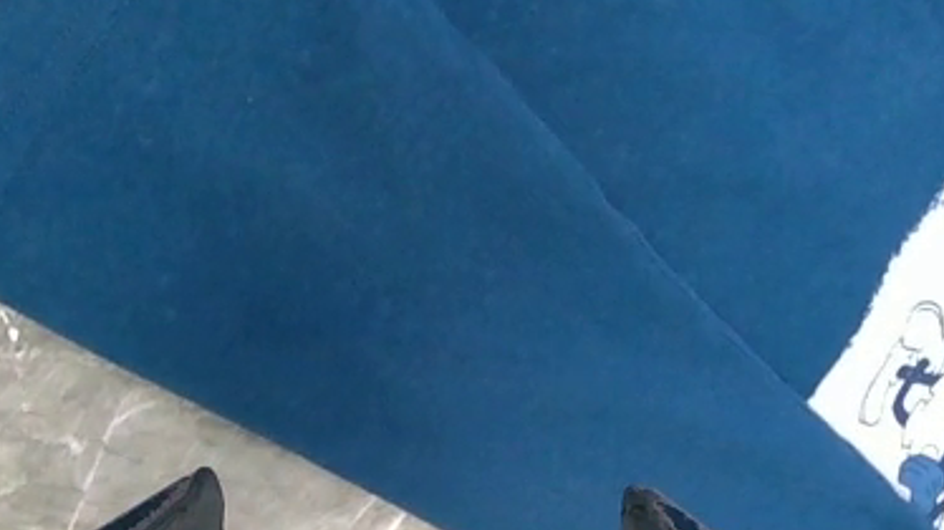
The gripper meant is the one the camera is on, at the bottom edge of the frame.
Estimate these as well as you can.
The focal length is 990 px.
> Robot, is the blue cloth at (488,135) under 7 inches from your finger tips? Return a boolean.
True
